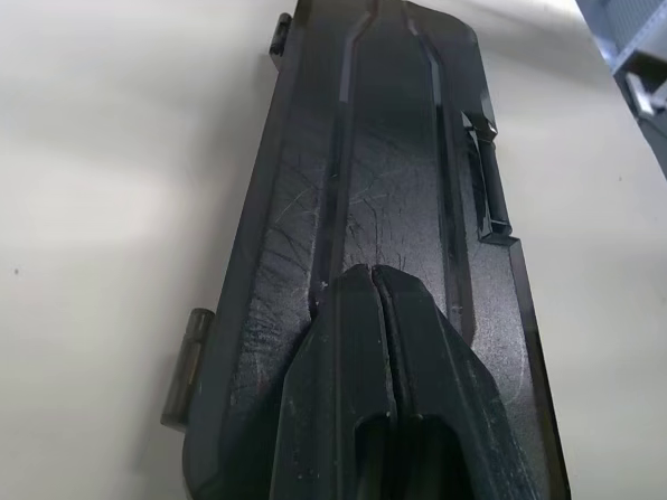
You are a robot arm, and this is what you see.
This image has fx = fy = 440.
> Who's farther from the camera here, point (103, 88) or point (174, 366)?
point (103, 88)
> Next: point (473, 27) or point (131, 428), which is closer to the camera?
point (131, 428)
> What distance separates point (195, 238) from the camera?
11.6 centimetres
> Find the depth of point (350, 255).
10.5 centimetres
